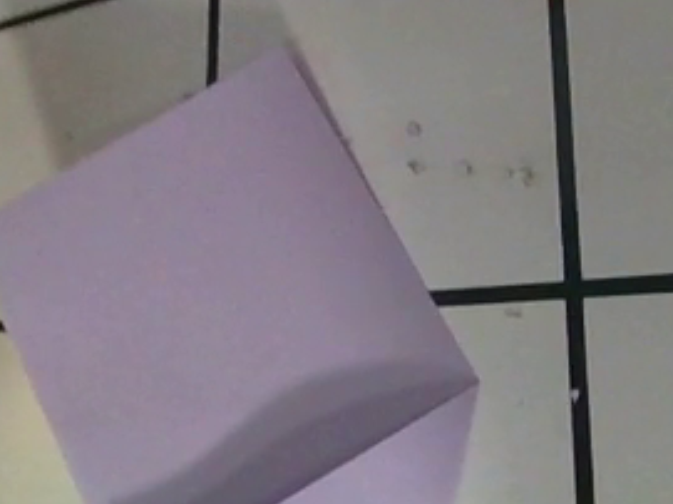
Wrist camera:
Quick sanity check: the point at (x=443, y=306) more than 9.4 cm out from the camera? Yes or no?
Yes.
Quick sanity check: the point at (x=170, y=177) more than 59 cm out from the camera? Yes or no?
No.
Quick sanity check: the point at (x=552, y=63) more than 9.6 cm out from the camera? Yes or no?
Yes.
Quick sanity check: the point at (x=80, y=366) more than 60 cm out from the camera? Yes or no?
No.
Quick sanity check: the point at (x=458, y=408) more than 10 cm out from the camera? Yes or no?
Yes.
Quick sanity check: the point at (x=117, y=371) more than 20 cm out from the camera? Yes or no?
Yes.
